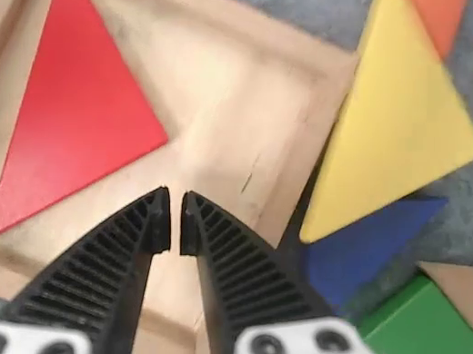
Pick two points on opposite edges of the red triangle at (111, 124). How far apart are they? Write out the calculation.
Real span ~ 5.2 cm
Edge pixels: (23, 99), (166, 140)
Apparent span = sqrt((166 - 23)**2 + (140 - 99)**2) = 149 px
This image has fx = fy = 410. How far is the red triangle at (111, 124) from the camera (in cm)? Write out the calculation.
Distance from the camera = focal length * real span / apparent span = 410 * 5.2 / 149 = 14.3 cm
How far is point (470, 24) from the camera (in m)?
0.15
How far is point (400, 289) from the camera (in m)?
0.15
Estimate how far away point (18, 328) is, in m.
0.07
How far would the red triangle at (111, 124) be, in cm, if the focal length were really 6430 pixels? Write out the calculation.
Distance from the camera = focal length * real span / apparent span = 6430 * 5.2 / 149 = 224.4 cm
